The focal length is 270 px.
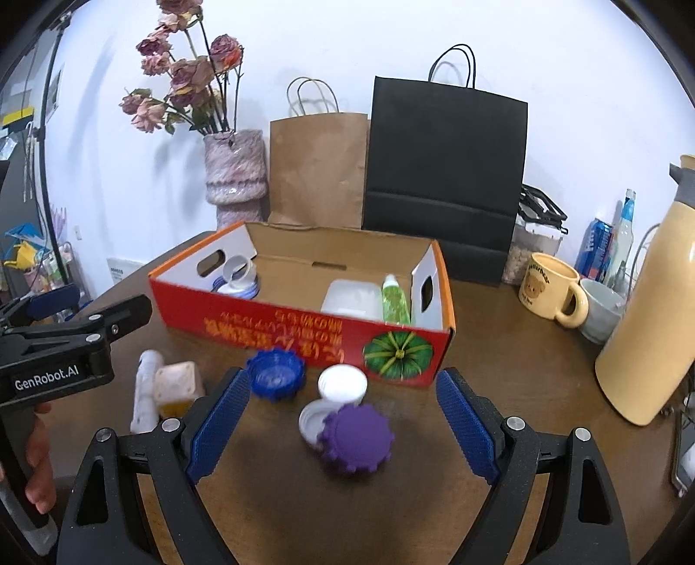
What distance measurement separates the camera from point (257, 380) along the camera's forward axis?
21.4 centimetres

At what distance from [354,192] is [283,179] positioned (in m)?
0.15

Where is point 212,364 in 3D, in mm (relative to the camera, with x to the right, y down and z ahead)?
(-133, 70, 240)

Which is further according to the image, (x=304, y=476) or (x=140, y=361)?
(x=140, y=361)

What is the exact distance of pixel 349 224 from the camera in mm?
466

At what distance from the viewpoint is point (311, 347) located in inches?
9.08

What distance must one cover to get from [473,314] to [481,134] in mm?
269

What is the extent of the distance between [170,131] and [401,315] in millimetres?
535

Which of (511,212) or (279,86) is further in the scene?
(279,86)

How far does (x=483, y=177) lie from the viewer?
338 millimetres

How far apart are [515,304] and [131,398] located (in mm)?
517

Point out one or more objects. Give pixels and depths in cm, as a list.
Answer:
- blue toothed cap [276,373]: 22.1 cm
- white container [354,300]: 28.3 cm
- white cap [342,384]: 21.2 cm
- purple toothed cap [356,439]: 15.7 cm
- green tube [395,300]: 30.3 cm
- red cardboard box [304,330]: 22.0 cm

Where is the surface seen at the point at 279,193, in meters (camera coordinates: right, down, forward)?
(-0.127, -0.202, 0.493)

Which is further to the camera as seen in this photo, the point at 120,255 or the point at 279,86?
the point at 120,255

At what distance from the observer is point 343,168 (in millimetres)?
429

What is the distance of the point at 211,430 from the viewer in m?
0.07

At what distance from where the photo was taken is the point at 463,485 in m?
0.14

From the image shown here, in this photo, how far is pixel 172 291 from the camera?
0.24 meters
